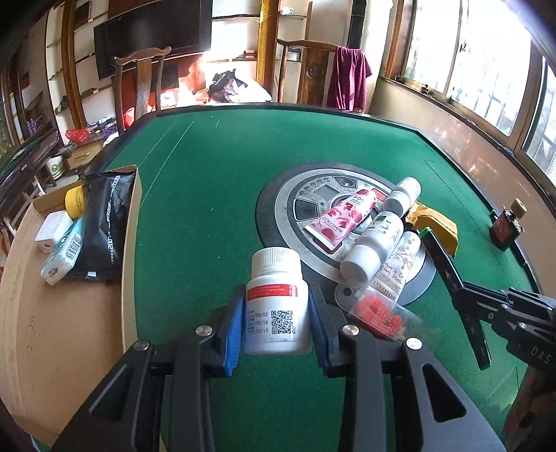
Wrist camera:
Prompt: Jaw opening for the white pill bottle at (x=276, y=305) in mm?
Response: It's about 31 mm across.

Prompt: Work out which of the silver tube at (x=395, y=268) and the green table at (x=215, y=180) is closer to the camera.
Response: The nearer one is the silver tube.

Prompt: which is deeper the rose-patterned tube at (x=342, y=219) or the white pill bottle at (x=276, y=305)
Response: The rose-patterned tube.

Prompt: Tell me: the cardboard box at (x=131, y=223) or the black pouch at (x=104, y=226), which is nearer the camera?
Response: The black pouch, I think.

